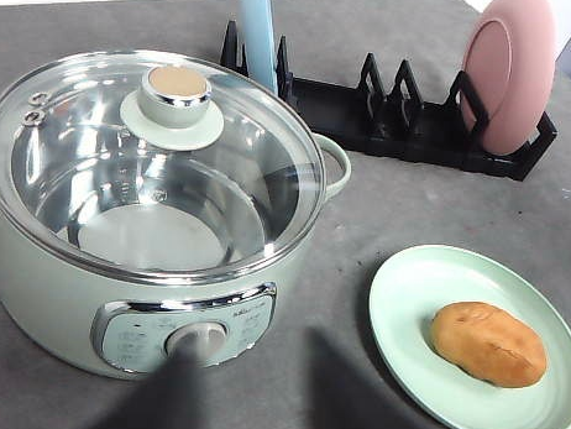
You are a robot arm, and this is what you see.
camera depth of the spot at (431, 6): 110.0 centimeters.
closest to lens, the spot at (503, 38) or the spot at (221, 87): The spot at (221, 87).
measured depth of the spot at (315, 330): 49.8 centimeters.
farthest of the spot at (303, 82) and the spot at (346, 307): The spot at (303, 82).
